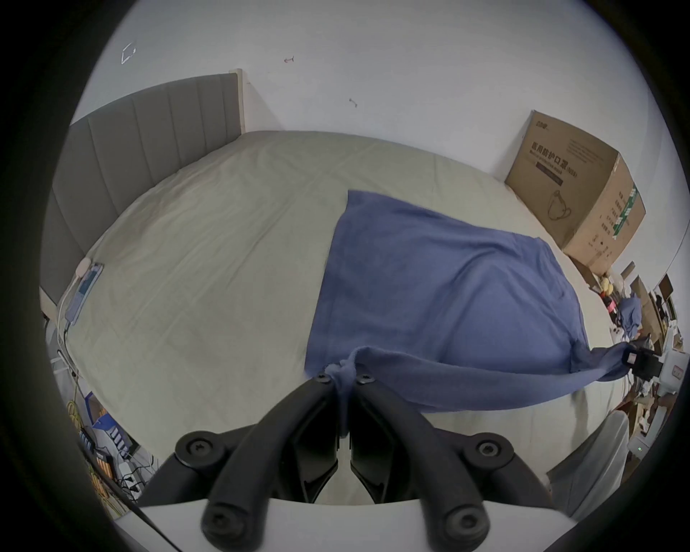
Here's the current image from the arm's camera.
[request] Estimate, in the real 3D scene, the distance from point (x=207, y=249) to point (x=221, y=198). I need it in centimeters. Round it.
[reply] Close to 17 centimeters.
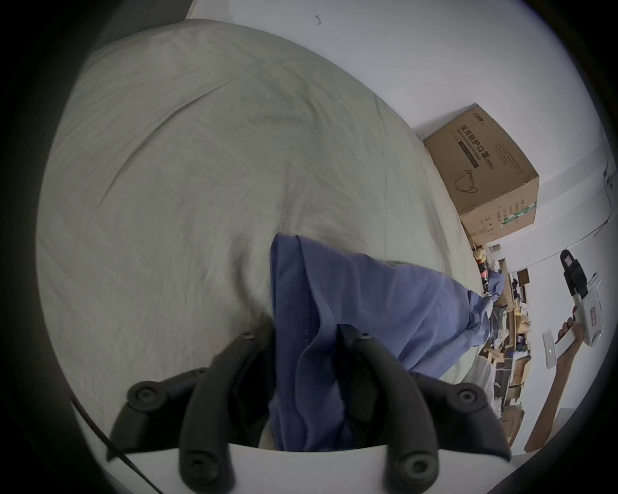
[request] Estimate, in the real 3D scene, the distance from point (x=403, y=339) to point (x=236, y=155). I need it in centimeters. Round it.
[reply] Close to 24 centimeters.
